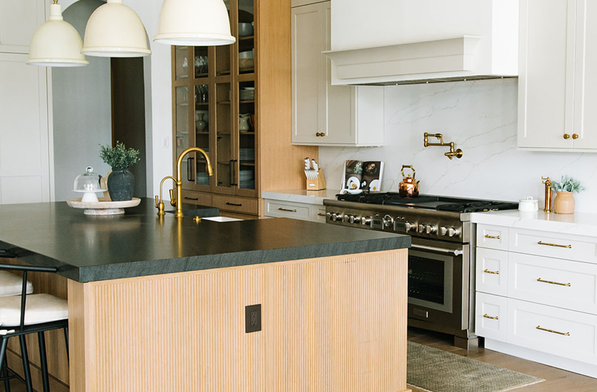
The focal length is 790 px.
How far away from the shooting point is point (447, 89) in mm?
5478

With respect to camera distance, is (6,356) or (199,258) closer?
(199,258)

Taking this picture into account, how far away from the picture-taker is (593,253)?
4.00 m

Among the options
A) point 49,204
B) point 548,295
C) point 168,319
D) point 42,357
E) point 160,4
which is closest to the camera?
point 168,319

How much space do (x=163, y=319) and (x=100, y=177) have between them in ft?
6.17

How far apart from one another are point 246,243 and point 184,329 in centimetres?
46

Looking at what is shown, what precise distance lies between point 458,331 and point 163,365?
7.57 feet

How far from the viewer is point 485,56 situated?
4550 mm

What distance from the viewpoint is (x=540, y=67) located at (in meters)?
4.52

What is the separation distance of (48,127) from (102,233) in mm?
3124

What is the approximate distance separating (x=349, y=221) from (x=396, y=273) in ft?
6.39

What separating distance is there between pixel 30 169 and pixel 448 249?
346 centimetres

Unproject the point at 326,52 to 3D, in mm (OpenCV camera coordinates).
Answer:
(201, -1013, 5576)

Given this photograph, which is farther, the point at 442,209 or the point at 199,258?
the point at 442,209

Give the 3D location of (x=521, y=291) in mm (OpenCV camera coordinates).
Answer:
(1243, 535, 4387)

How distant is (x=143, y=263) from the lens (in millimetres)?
2778

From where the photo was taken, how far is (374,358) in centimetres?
345

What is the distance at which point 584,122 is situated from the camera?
4283mm

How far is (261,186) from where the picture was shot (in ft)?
20.7

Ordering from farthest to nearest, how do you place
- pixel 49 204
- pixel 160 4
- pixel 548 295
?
pixel 160 4 → pixel 49 204 → pixel 548 295

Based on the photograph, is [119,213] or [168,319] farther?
[119,213]

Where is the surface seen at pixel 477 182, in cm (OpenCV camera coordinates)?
(121, -9, 530)

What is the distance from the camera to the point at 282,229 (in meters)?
3.64
